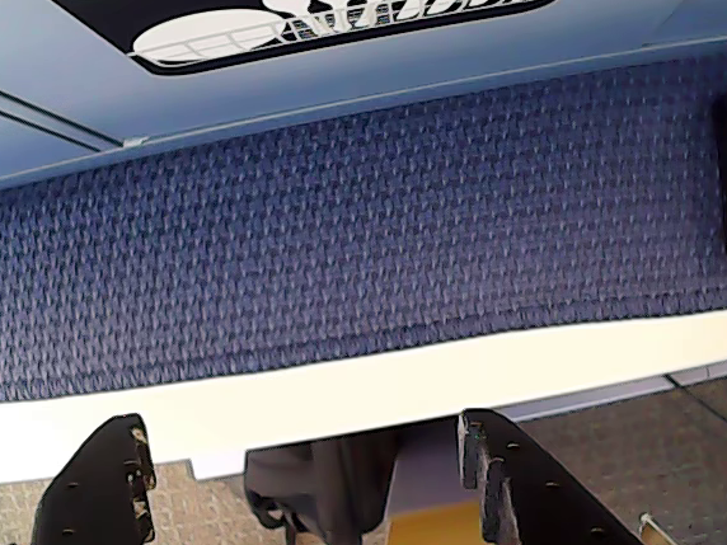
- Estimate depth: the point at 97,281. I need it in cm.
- 26.2 centimeters.
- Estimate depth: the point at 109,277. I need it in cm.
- 26.2 centimeters.
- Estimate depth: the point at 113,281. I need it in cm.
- 26.2 centimeters.
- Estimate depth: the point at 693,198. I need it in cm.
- 24.8 centimeters.
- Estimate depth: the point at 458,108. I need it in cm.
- 25.0 centimeters.
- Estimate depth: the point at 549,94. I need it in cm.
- 24.8 centimeters.
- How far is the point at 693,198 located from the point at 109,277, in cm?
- 18.3 centimeters.
